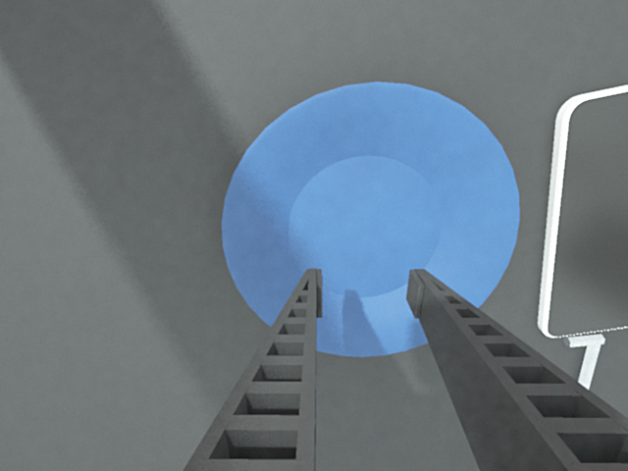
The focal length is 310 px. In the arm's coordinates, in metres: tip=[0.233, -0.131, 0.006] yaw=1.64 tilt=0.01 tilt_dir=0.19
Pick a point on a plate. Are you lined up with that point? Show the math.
Plate: at (370, 211)
Going straight down, the gripper lands at: (352, 236)
Error right in the picture ~ 0.010 m
Error up in the picture ~ 0.016 m
Picture right, in the arm's axes = (cos(yaw), sin(yaw)) = (cos(1.64), sin(1.64)) = (-0.069, 0.998)
Picture up, in the arm's axes = (-sin(yaw), cos(yaw)) = (-0.998, -0.069)
Move = error right * picture right + error up * picture up = 0.010 * (-0.069, 0.998) + 0.016 * (-0.998, -0.069) = (-0.017, 0.009) m
Goal = tip + move = (0.233, -0.131) + (-0.017, 0.009) = (0.216, -0.122) m
Length of the move = sqrt((-0.017)**2 + 0.009**2) = 0.019 m
Lined up (within 0.02 m)? 0.019 < 0.02, so yes
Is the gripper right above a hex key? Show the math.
Hex key: at (588, 355)
Going straight down, the gripper lands at: (352, 236)
Error right in the picture ~ 0.178 m
Error up in the picture ~ -0.096 m
Picture right, in the arm's axes = (cos(yaw), sin(yaw)) = (cos(1.64), sin(1.64)) = (-0.069, 0.998)
Picture up, in the arm's axes = (-sin(yaw), cos(yaw)) = (-0.998, -0.069)
Move = error right * picture right + error up * picture up = 0.178 * (-0.069, 0.998) + (-0.096) * (-0.998, -0.069) = (0.084, 0.184) m
Goal = tip + move = (0.233, -0.131) + (0.084, 0.184) = (0.317, 0.053) m
Length of the move = sqrt(0.084**2 + 0.184**2) = 0.202 m
Lined up (within 0.02 m)? 0.202 >= 0.02, so no
